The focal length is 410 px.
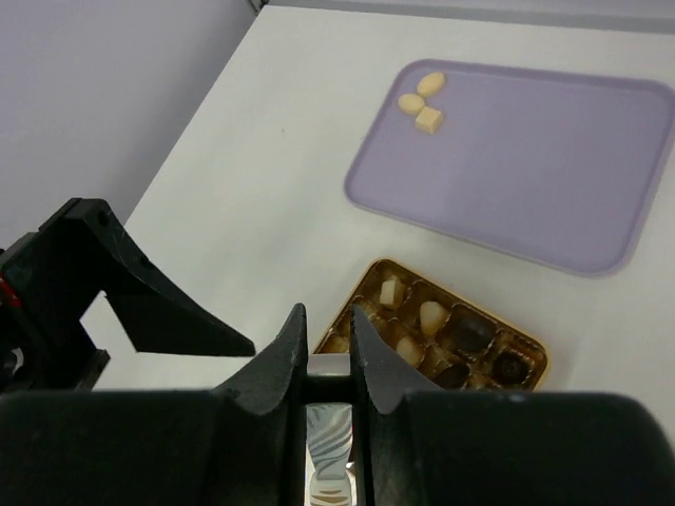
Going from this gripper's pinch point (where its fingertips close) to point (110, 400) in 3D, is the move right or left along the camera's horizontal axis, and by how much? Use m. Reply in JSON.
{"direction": "left", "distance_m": 0.017}

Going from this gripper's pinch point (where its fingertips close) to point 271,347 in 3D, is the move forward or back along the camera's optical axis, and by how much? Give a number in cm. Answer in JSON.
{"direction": "back", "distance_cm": 4.6}

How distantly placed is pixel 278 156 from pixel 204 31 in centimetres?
32.0

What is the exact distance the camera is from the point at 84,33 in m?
0.573

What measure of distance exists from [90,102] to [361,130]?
1.352ft

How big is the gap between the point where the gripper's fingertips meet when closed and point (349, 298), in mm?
260

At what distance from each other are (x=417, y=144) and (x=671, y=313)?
0.306 m

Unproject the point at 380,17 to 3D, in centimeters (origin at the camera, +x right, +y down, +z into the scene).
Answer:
(6.6, -35.3, 61.0)

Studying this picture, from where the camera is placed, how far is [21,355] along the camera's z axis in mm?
189

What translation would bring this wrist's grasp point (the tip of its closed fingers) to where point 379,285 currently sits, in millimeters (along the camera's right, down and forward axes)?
(47, 11, 276)

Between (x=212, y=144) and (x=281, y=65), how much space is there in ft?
0.548

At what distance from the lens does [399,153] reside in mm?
510

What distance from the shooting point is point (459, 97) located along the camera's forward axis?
0.505m

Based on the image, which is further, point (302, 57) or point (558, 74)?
point (302, 57)

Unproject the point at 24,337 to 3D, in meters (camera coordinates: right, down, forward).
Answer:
(-0.145, 0.039, 0.190)

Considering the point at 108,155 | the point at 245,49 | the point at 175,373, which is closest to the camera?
the point at 175,373

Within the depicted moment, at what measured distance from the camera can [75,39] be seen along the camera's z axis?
0.566 m

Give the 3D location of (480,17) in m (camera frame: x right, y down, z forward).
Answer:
(0.195, -0.319, 0.551)

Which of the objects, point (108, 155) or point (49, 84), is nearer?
point (49, 84)

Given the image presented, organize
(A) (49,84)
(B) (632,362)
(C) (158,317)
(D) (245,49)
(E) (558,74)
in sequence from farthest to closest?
(D) (245,49), (A) (49,84), (E) (558,74), (B) (632,362), (C) (158,317)

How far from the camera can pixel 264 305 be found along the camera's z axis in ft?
1.666

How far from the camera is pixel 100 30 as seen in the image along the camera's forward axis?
58.7 cm

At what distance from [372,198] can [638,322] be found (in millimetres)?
292

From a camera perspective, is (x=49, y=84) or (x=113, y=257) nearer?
(x=113, y=257)

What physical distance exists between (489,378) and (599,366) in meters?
0.101

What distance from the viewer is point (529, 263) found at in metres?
0.408

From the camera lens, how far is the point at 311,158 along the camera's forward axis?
1.842 feet
